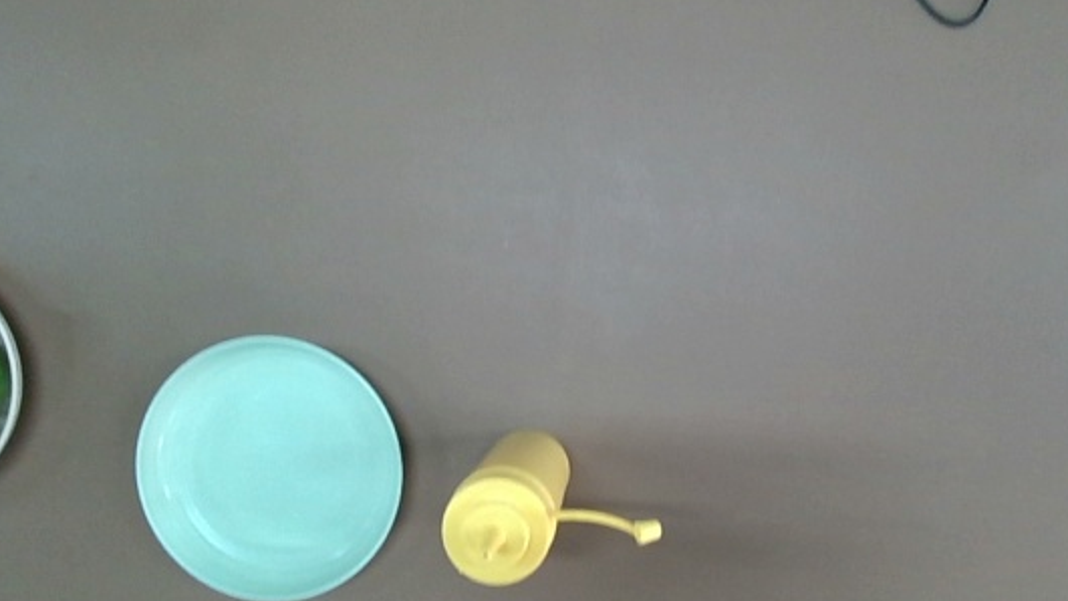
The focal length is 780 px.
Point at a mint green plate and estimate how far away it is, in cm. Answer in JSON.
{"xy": [271, 454], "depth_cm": 59.1}
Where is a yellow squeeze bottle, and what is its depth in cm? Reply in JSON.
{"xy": [502, 519], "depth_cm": 42.8}
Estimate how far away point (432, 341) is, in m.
0.592
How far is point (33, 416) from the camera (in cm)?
59.7
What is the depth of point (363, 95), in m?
0.581
